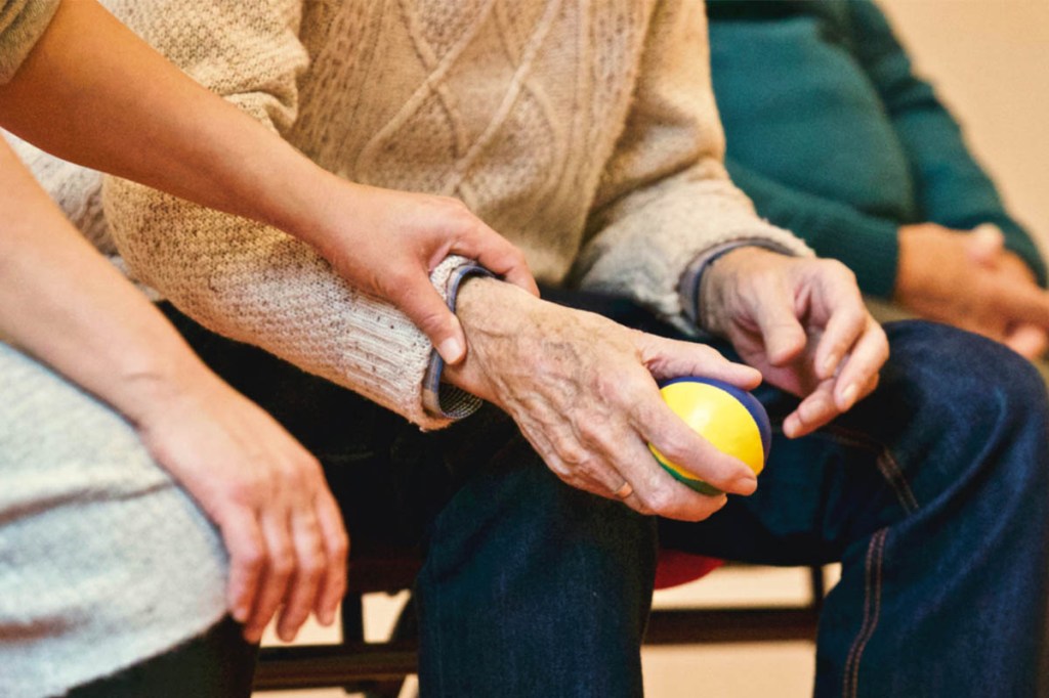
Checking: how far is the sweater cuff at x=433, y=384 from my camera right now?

85.8 cm

